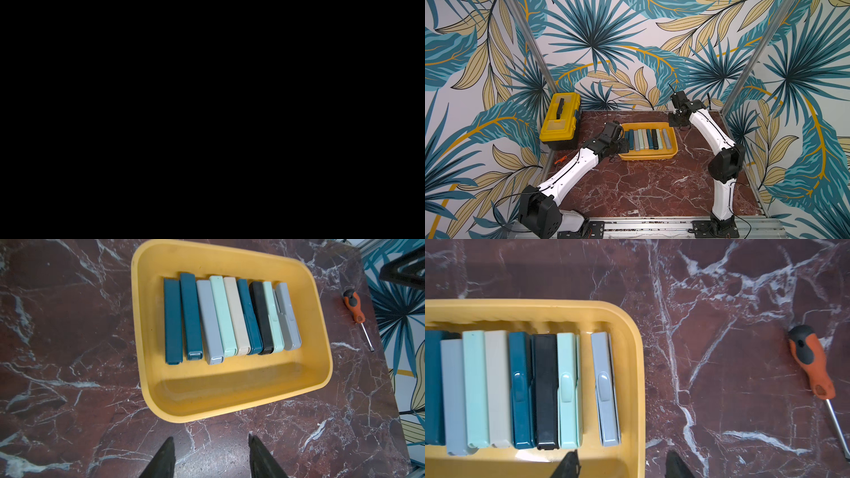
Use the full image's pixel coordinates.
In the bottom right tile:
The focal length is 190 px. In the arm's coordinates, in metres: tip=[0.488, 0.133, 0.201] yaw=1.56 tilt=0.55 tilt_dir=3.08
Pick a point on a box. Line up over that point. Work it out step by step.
Box: at (636, 367)
Where the gripper would land: (617, 404)
Gap right in the picture ≈ 0.021 m
Gap up in the picture ≈ 0.044 m
Picture right, in the arm's axes = (cos(yaw), sin(yaw)) = (cos(1.56), sin(1.56)) = (0.011, 1.000)
Picture up, in the arm's axes = (-sin(yaw), cos(yaw)) = (-1.000, 0.011)
Move = gap right × picture right + gap up × picture up = 0.021 × (0.011, 1.000) + 0.044 × (-1.000, 0.011) = (-0.044, 0.021) m
Goal = tip + move = (0.488, 0.133) + (-0.044, 0.021) = (0.444, 0.154) m
Distance to move = √((-0.044)² + 0.021²) = 0.049 m
Already lined up (within 0.02 m)? 0.049 ≥ 0.02, so no
